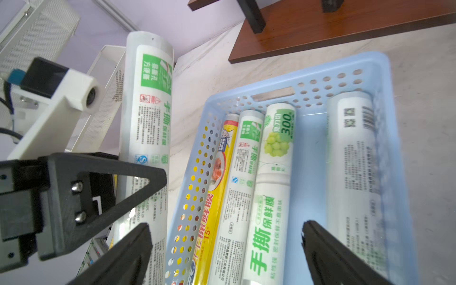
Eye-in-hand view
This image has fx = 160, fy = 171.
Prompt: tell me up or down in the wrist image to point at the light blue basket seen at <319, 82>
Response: up

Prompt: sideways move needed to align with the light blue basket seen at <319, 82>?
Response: right 12.1 cm

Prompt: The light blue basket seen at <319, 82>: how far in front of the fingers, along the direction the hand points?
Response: 15.7 cm

